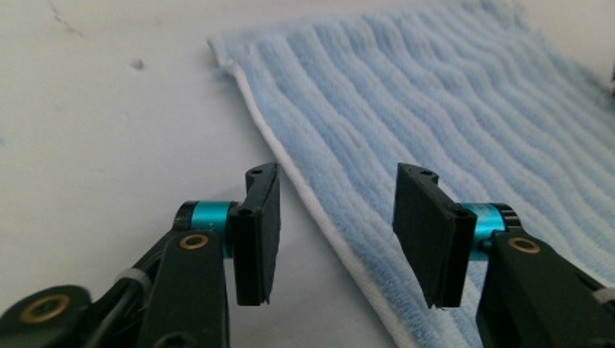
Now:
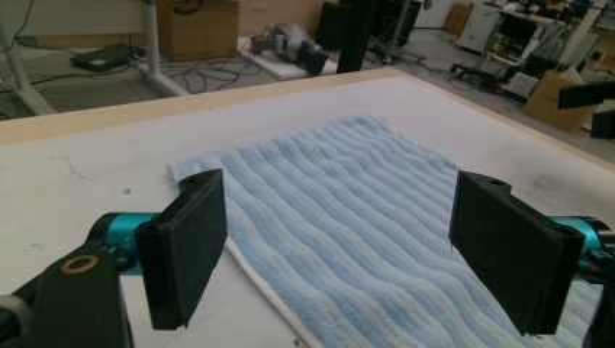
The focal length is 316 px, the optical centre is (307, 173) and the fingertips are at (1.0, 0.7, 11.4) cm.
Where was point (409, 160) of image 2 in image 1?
[557, 80]
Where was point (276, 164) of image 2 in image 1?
[369, 60]
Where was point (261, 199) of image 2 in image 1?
[349, 118]
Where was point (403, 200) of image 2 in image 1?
[550, 143]
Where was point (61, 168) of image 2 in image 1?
[40, 11]
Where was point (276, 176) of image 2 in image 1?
[369, 79]
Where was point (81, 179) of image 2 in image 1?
[71, 32]
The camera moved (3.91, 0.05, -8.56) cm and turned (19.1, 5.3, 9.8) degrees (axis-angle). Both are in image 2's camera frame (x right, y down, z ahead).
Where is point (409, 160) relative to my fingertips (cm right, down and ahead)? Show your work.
In image 1: (557, 80)
Lens distortion: small
Without the rotation = (557, 80) rotated by (-19.1, -5.3, -9.8) degrees = (492, 156)
Parallax in x = 492 − 409 = 83 px
Pixels from centre = 492 − 307 = 185 px
Depth = (focal length × move right − pixels from centre × move ahead) / parallax = (316 × 3.91 − 185 × (-8.56)) / 83 = (1235.56 − (-1583.6)) / 83 = 2819.16 / 83 = 34.0 cm
Right of the camera = (x − centre x) × depth / focal length = (409 − 307) × 34.0 / 316 = 11.0 cm
Down from the camera = (y − centre y) × depth / focal length = (160 − 173) × 34.0 / 316 = -1.4 cm
Offset = (right, down, depth) − fingertips = (11.0, -1.4, 34.0) − (1.0, 0.7, 11.4) = (10.0, -2.1, 22.6) cm
If I closed now, would that point be between the fingertips? no
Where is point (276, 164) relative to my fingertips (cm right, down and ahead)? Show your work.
In image 1: (369, 60)
Lens distortion: small
Without the rotation = (369, 60) rotated by (-19.1, -5.3, -9.8) degrees = (326, 164)
Parallax in x = 326 − 276 = 50 px
Pixels from centre = 326 − 307 = 19 px
Depth = (focal length × move right − pixels from centre × move ahead) / parallax = (316 × 3.91 − 19 × (-8.56)) / 50 = (1235.56 − (-162.64)) / 50 = 1398.2 / 50 = 28.0 cm
Right of the camera = (x − centre x) × depth / focal length = (276 − 307) × 28.0 / 316 = -2.7 cm
Down from the camera = (y − centre y) × depth / focal length = (164 − 173) × 28.0 / 316 = -0.8 cm
Offset = (right, down, depth) − fingertips = (-2.7, -0.8, 28.0) − (1.0, 0.7, 11.4) = (-3.7, -1.5, 16.6) cm
If I closed now, would that point be between the fingertips? no
